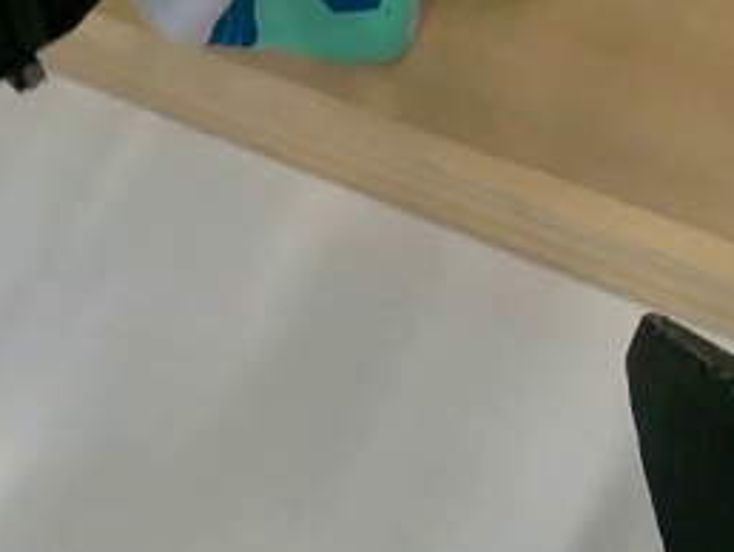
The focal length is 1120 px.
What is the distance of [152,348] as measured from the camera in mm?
496

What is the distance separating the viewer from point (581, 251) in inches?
18.36

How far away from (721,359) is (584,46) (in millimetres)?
428

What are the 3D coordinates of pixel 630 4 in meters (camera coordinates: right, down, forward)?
(0.128, -0.133, 0.543)

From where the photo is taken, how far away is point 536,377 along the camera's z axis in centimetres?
47.2

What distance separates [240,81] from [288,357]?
124mm

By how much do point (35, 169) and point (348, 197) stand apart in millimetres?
158

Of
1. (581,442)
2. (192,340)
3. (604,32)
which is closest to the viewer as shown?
(581,442)

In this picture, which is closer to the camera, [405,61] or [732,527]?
[732,527]

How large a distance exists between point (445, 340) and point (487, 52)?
149mm

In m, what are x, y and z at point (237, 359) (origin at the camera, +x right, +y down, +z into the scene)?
(-0.057, 0.036, 0.489)

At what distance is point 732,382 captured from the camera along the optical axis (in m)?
0.121

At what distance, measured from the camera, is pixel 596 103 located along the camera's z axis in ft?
1.707

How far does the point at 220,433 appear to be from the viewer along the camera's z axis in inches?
18.72

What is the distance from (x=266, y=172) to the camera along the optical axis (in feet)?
1.733

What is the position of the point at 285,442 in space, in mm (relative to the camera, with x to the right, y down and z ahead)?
(-34, 69, 471)

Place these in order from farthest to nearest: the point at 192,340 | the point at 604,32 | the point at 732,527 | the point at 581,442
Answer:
the point at 604,32 > the point at 192,340 > the point at 581,442 > the point at 732,527

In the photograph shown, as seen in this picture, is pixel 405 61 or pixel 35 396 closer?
pixel 35 396

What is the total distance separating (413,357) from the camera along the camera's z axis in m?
0.481

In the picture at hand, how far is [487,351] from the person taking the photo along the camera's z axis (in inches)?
18.85

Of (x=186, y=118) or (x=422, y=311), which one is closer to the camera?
(x=422, y=311)

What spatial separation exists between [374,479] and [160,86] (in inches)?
8.24

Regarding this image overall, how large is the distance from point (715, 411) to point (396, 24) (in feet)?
1.393
